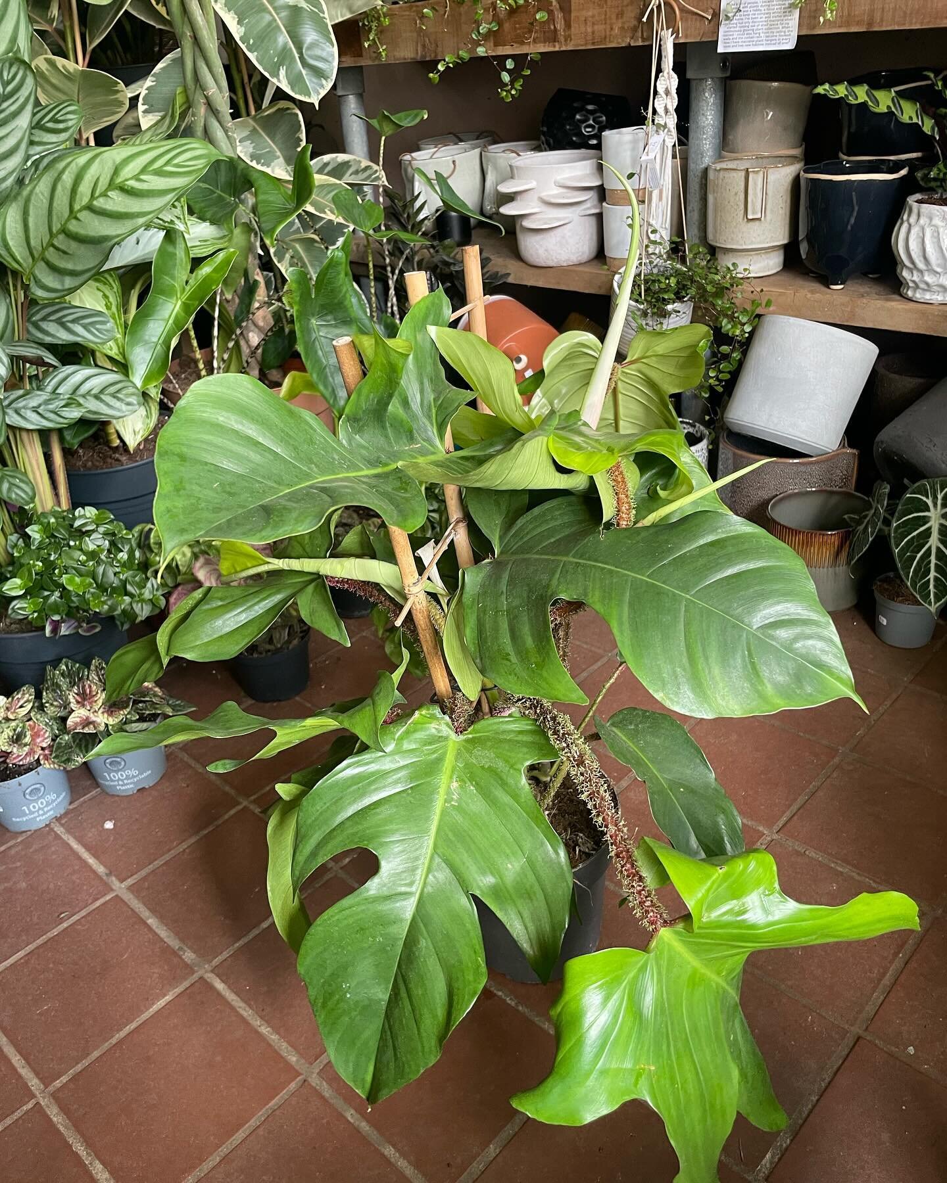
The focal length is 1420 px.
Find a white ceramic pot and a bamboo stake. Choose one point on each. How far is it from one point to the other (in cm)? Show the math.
White ceramic pot: at (799, 384), depth ≈ 188.5 cm
Bamboo stake: at (400, 547), depth ≈ 120.6 cm
Offset across the image ≈ 55.0 cm
Depth offset = 188.5 − 120.6 = 67.9 cm
Total distance = √(offset across the image² + depth offset²) = √(55.0² + 67.9²) = 87.4 cm
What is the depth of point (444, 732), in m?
1.25
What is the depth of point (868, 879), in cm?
152.4
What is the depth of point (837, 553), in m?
1.87
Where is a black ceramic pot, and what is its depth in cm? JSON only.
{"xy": [850, 217], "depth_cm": 179.2}
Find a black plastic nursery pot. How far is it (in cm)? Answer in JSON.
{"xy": [574, 928], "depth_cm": 139.7}
